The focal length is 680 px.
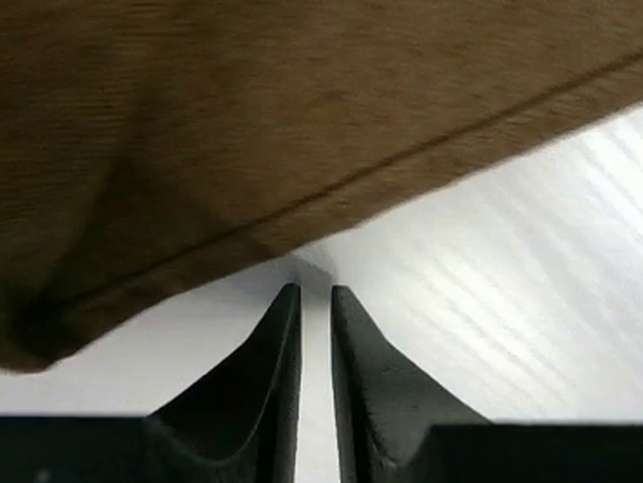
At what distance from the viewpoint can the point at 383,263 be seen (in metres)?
0.149

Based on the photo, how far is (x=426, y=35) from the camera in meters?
0.113

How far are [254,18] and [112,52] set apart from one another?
0.022 m

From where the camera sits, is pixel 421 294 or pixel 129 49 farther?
pixel 421 294

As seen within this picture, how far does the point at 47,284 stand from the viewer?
12.3cm

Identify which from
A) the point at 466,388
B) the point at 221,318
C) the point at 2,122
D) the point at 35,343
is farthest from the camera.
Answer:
the point at 466,388

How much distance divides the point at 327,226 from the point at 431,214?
1.01 inches

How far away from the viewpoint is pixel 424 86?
11.9 centimetres

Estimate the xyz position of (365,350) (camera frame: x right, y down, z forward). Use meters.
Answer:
(0.007, 0.017, 0.108)

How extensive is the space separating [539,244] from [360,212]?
48 millimetres

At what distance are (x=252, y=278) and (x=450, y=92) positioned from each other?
0.187 feet

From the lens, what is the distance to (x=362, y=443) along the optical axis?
70 mm

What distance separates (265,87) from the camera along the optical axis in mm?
113

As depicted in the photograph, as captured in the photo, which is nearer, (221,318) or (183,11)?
(183,11)

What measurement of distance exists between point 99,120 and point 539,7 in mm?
76

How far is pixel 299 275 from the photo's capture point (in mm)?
147

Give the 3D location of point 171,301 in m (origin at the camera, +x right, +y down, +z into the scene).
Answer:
(-0.032, 0.013, 0.146)

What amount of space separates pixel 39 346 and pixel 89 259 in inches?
0.72

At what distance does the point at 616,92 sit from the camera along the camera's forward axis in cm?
12.7

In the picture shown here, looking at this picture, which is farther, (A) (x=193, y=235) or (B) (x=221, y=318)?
(B) (x=221, y=318)

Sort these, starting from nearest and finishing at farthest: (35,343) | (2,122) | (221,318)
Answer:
1. (2,122)
2. (35,343)
3. (221,318)

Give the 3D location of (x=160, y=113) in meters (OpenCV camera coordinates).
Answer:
(-0.026, -0.021, 0.112)

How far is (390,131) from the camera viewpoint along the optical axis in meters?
0.123
